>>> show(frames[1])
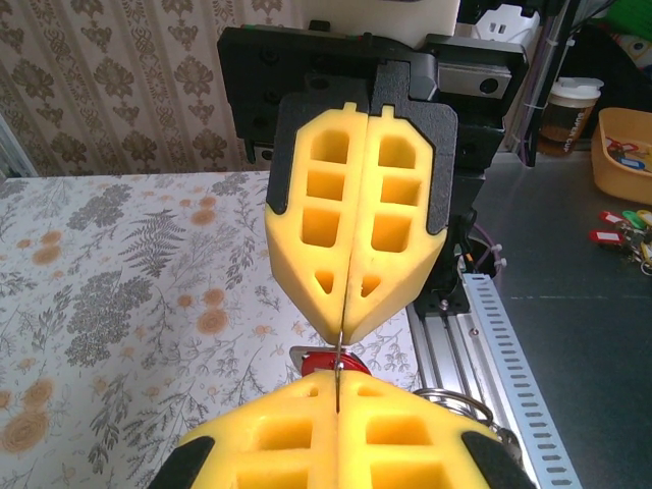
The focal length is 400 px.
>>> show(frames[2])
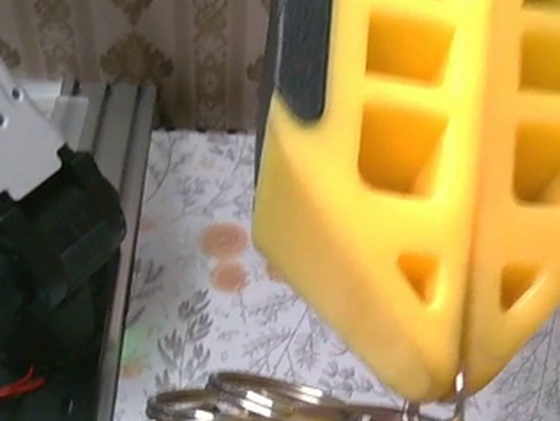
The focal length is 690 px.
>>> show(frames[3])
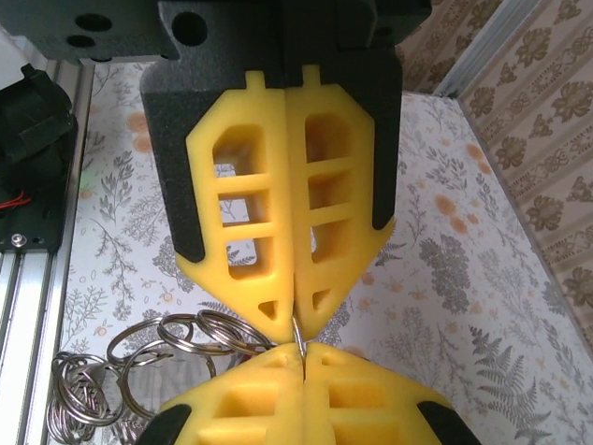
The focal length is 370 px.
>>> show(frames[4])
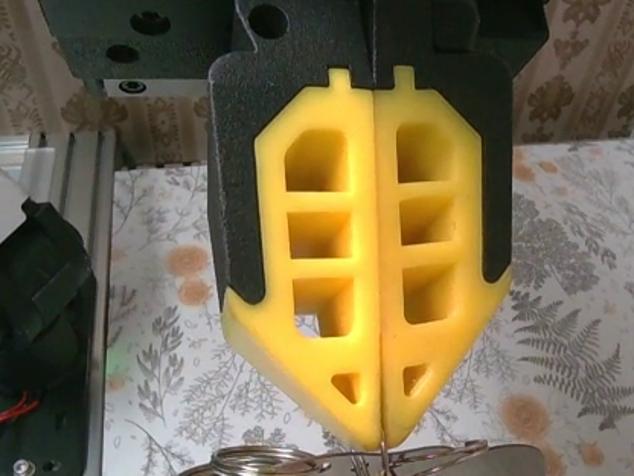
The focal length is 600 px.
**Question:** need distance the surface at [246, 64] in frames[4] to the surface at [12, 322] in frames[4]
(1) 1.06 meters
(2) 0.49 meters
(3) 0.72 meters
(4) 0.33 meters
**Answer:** (4)

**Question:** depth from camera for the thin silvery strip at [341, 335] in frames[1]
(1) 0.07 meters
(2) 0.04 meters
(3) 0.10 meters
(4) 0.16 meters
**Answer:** (3)

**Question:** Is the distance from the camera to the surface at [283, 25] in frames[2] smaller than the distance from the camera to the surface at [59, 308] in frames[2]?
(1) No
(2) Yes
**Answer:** (2)

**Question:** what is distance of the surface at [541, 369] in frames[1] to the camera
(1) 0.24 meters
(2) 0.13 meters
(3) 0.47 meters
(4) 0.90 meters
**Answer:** (3)

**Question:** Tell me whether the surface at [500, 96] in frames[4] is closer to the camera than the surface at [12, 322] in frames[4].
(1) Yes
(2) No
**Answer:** (1)

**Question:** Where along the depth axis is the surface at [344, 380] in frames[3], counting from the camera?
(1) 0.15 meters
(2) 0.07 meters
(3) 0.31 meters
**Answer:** (2)

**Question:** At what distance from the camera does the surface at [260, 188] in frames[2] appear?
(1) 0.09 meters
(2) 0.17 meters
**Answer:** (1)

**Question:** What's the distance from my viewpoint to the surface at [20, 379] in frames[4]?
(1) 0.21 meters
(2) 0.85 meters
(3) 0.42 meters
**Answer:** (3)

